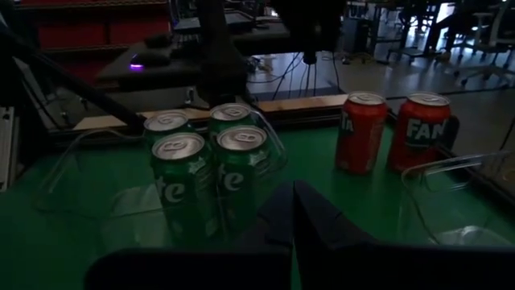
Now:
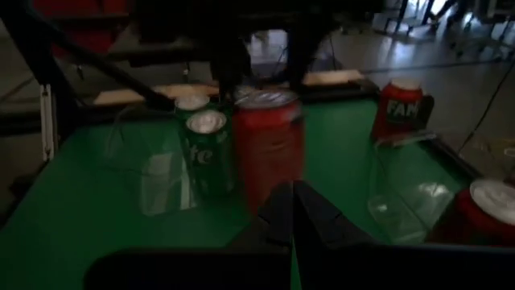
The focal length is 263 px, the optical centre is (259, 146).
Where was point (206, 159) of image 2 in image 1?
[177, 195]
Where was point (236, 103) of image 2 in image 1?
moved
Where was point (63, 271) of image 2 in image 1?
out of view
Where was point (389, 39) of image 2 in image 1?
[391, 69]
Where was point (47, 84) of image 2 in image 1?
[11, 107]
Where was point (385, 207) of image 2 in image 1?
hidden
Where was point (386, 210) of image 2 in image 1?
hidden
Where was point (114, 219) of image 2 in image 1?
[56, 275]
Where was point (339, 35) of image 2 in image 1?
[341, 64]
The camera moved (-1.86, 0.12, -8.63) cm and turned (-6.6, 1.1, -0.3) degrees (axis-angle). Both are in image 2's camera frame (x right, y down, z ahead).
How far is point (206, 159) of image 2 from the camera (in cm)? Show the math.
Match in image 1: (177, 195)
Lens distortion: small
Without the rotation = (177, 195) rotated by (6.6, -1.1, 0.3) degrees = (172, 164)
Disparity in x = 172 - 206 = -34 px
Pixels from centre = 172 - 259 = -87 px
Depth = (focal length * move right - pixels from centre * move ahead) / disparity = (263 * (-1.86) - (-87) * (-8.63)) / (-34) = (-489.18 - 750.81) / (-34) = -1239.99 / (-34) = 36.5 cm
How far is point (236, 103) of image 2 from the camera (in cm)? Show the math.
Match in image 1: it moved, so can't triangulate
Estimated depth ~ 23.1 cm
